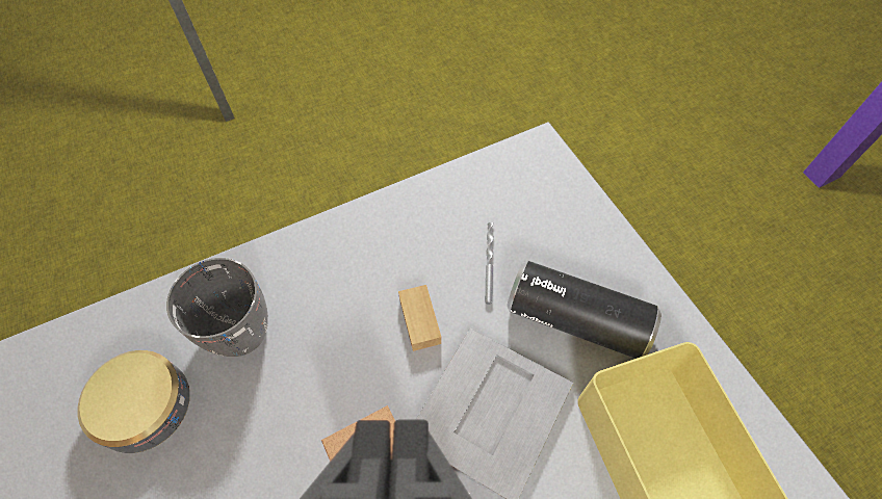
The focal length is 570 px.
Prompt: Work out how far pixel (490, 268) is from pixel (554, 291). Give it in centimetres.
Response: About 8.5 cm.

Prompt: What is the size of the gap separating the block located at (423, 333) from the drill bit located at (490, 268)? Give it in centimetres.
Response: About 5.3 cm.

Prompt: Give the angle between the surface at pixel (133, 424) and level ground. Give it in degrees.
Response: About 0°.

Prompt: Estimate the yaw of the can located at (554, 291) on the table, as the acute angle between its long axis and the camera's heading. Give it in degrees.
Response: About 67°.

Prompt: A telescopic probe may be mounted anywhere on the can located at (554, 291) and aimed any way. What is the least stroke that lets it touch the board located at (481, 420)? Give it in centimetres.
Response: About 3.2 cm.

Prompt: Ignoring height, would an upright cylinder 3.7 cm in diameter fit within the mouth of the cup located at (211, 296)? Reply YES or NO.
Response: YES.

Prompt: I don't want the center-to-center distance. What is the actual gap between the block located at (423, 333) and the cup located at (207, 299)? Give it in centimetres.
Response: About 12.5 cm.

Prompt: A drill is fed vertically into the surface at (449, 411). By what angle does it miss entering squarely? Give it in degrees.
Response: About 0°.

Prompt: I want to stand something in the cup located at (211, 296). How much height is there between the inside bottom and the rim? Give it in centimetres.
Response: About 7.4 cm.

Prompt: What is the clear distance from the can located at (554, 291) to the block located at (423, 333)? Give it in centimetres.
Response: About 6.9 cm.

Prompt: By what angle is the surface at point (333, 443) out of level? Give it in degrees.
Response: About 0°.

